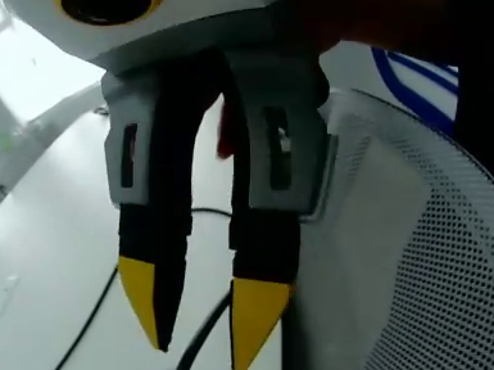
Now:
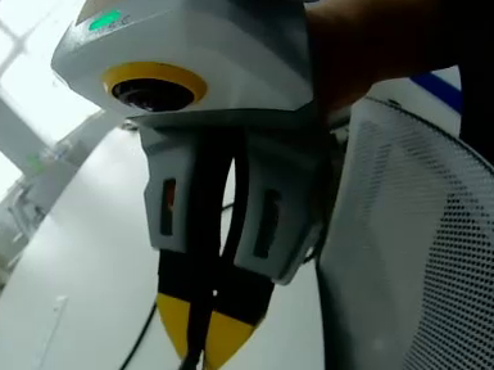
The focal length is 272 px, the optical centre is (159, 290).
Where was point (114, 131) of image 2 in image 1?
[87, 115]
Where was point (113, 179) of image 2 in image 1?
[80, 160]
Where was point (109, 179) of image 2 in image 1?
[76, 160]
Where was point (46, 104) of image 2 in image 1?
[24, 82]
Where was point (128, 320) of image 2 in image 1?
[78, 304]
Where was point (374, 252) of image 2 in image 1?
[343, 248]
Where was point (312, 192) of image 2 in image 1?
moved
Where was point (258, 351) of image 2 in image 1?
[211, 344]
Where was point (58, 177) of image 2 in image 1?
[24, 156]
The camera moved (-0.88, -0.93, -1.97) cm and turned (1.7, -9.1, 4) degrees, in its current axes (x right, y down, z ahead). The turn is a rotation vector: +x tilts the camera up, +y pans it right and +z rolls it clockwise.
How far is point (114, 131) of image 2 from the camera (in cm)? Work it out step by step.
Match in image 1: (87, 115)
Lens distortion: too large to triangulate
Depth by eye ≈ 174.7 cm
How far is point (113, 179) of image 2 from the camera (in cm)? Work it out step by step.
Match in image 1: (80, 160)
Lens distortion: too large to triangulate
Depth by eye ≈ 101.2 cm
